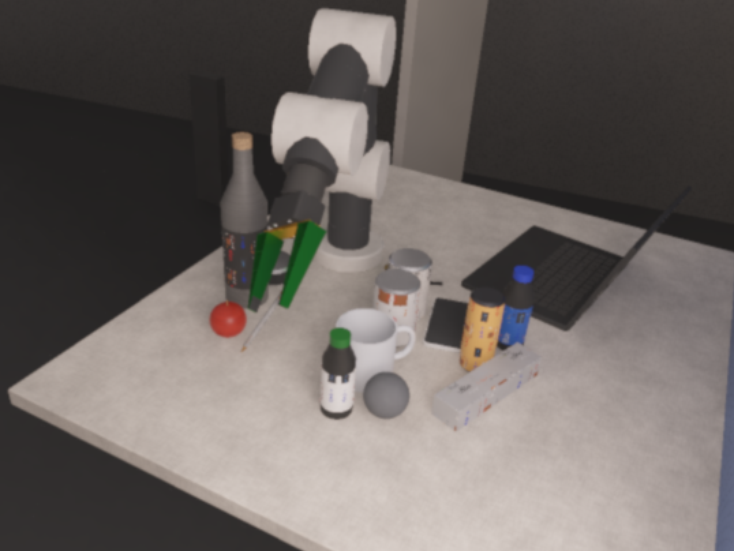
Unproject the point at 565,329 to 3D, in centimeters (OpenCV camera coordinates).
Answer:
(34.5, 9.4, 118.7)

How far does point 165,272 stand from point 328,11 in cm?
167.5

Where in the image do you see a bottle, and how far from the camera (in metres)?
[516, 308], 1.086 metres

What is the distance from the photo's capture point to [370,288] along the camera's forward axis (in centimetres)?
126.9

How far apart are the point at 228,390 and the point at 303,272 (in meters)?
0.230

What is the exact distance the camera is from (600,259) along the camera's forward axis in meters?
1.392

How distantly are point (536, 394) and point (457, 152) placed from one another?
1.794 metres

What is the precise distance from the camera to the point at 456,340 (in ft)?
3.727

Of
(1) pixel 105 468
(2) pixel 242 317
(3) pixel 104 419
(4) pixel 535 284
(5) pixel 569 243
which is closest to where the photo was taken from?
(3) pixel 104 419

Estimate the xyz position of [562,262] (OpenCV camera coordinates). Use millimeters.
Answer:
(393, -26, 1372)

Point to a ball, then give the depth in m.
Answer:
(386, 394), 0.940 m

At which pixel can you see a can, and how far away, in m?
[399, 299], 1.068 m

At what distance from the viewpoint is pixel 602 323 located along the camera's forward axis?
3.999 ft

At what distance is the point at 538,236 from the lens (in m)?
1.462

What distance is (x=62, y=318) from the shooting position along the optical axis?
7.463 feet

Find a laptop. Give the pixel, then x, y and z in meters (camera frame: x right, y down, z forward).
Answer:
(560,270), at (0.380, -0.009, 1.343)

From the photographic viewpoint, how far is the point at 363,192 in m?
1.236

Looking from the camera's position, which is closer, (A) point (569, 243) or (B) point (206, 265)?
(B) point (206, 265)

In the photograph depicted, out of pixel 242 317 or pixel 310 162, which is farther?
pixel 242 317

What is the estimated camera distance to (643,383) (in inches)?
42.67

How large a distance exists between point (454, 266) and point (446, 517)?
1.995 feet
